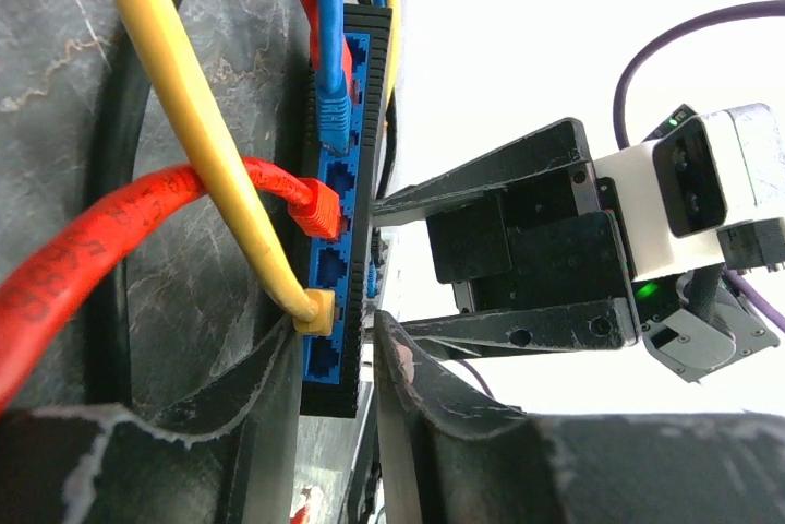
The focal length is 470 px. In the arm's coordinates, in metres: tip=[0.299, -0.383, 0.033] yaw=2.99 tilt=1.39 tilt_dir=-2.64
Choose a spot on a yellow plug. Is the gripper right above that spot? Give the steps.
Yellow plug: pixel (319, 326)
Where the gripper would land: (253, 316)
Offset right in the image ≈ -0.016 m (as if seen from straight overhead; perspective puts the point's pixel right of the landing spot)
Offset up in the image ≈ 0.005 m (as if seen from straight overhead; perspective puts the point's pixel below the landing spot)
Image right, in the arm's axes = (cos(yaw), sin(yaw)) = (cos(2.99), sin(2.99)) = (-0.989, 0.151)
Image up, in the arm's axes = (-sin(yaw), cos(yaw)) = (-0.151, -0.989)
Move = offset right × image right + offset up × image up = -0.016 × (-0.989, 0.151) + 0.005 × (-0.151, -0.989) = (0.015, -0.007) m
Target = tip + move = (0.299, -0.383) + (0.015, -0.007) = (0.314, -0.390) m
Length of the move = √(0.015² + (-0.007)²) = 0.017 m
Lined up (within 0.02 m)? 0.017 < 0.02, so yes
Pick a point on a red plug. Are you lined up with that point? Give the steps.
Red plug: pixel (316, 215)
Where the gripper would land: (253, 316)
Offset right in the image ≈ -0.016 m (as if seen from straight overhead; perspective puts the point's pixel right of the landing spot)
Offset up in the image ≈ 0.036 m
Image right, in the arm's axes = (cos(yaw), sin(yaw)) = (cos(2.99), sin(2.99)) = (-0.989, 0.151)
Image up, in the arm's axes = (-sin(yaw), cos(yaw)) = (-0.151, -0.989)
Move = offset right × image right + offset up × image up = -0.016 × (-0.989, 0.151) + 0.036 × (-0.151, -0.989) = (0.010, -0.038) m
Target = tip + move = (0.299, -0.383) + (0.010, -0.038) = (0.309, -0.421) m
Length of the move = √(0.010² + (-0.038)²) = 0.039 m
Lined up (within 0.02 m)? 0.039 ≥ 0.02, so no
